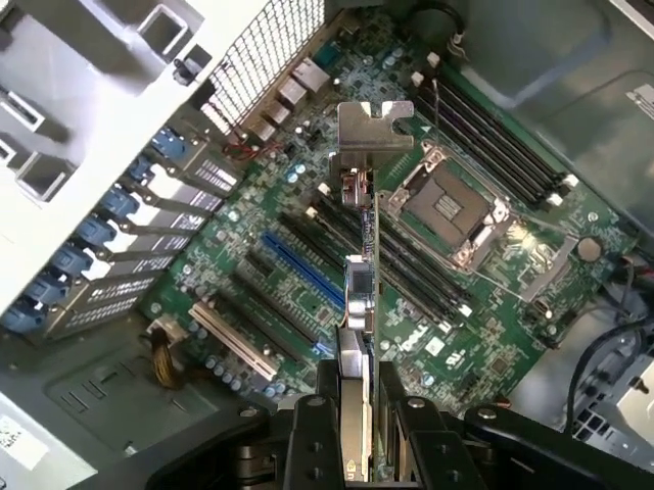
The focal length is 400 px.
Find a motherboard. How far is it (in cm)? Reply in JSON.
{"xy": [498, 245], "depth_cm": 33.2}
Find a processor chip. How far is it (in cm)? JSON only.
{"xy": [451, 208], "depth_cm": 33.1}
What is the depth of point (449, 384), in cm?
33.3
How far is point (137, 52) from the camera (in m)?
0.341
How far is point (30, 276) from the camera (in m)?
0.180
